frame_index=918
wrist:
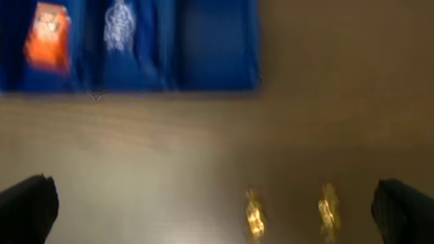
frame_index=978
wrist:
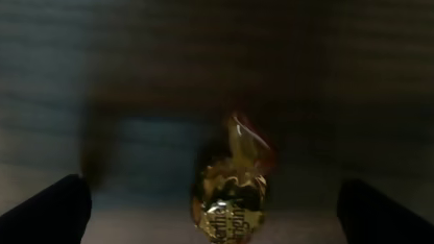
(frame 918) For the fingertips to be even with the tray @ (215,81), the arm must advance 30.0 cm.
